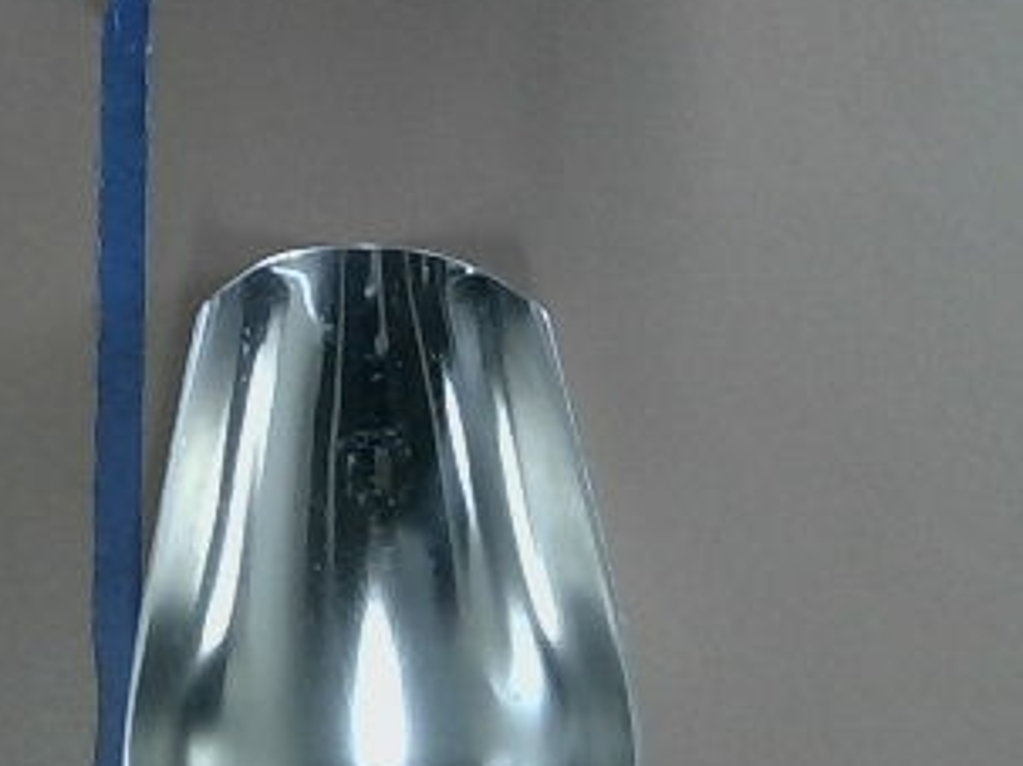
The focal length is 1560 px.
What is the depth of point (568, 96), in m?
0.34
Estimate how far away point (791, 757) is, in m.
0.34
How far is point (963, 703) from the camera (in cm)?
34.7
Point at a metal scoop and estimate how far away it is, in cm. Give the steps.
Position in the image: (383, 636)
Endpoints: (133, 678), (626, 678)
Span in pixels = 626 − 133 = 493 px
Real span ≈ 10.1 cm
Distance from the camera = focal length × real span ÷ span in pixels = 1560 × 10.1 ÷ 493 = 32.0 cm
